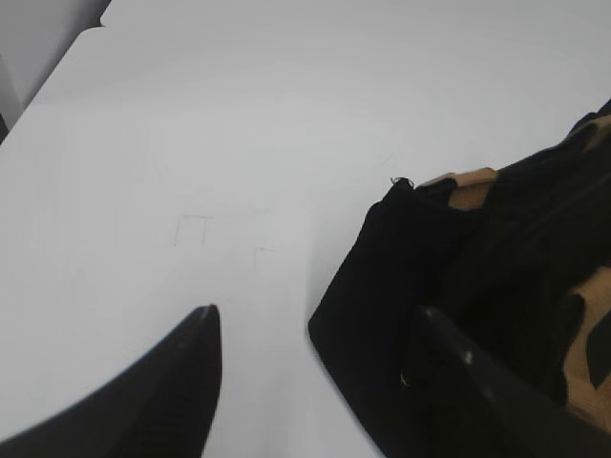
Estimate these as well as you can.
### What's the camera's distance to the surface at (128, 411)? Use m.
0.074 m.

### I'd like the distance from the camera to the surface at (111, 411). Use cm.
7.4 cm.

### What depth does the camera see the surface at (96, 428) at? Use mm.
70 mm.

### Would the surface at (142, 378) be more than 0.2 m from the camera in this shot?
No.

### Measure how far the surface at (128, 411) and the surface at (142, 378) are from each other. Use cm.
1.0 cm.

